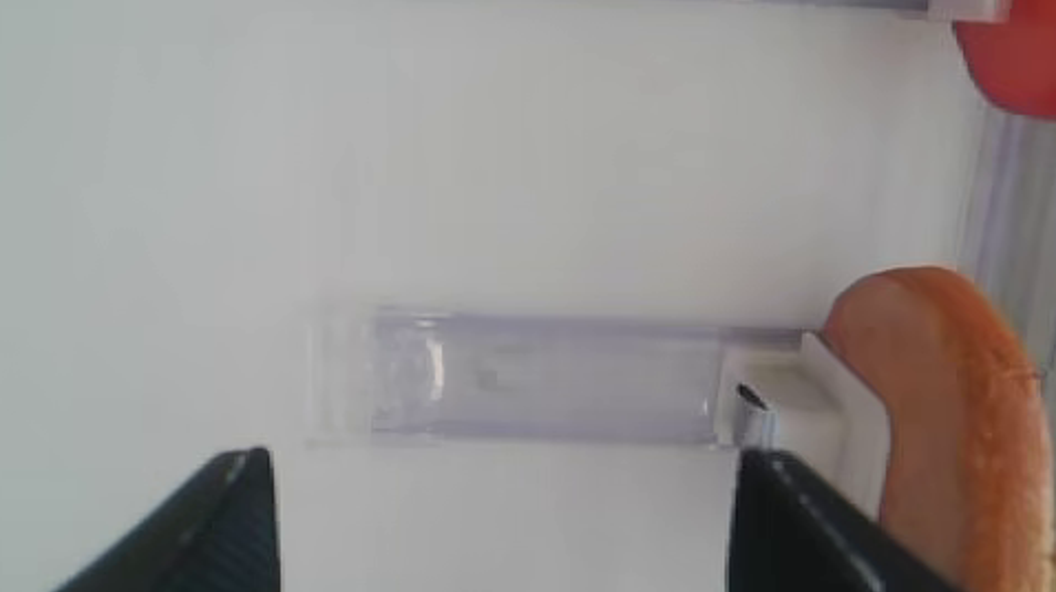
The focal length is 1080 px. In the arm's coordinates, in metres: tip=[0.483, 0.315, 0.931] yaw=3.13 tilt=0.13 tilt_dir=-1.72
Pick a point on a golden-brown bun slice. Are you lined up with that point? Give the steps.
Golden-brown bun slice: pixel (966, 502)
Where the gripper would land: (486, 209)
Gap right in the picture ≈ 0.083 m
Gap up in the picture ≈ -0.036 m
Picture right, in the arm's axes = (cos(yaw), sin(yaw)) = (cos(3.13), sin(3.13)) = (-1.000, 0.012)
Picture up, in the arm's axes = (-sin(yaw), cos(yaw)) = (-0.012, -1.000)
Move = gap right · picture right + gap up · picture up = 0.083 · (-1.000, 0.012) + (-0.036) · (-0.012, -1.000) = (-0.083, 0.037) m
New position = tip + move = (0.483, 0.315) + (-0.083, 0.037) = (0.400, 0.352) m
Distance to move = √((-0.083)² + 0.037²) = 0.091 m
Lined up (within 0.02 m)? 0.091 ≥ 0.02, so no
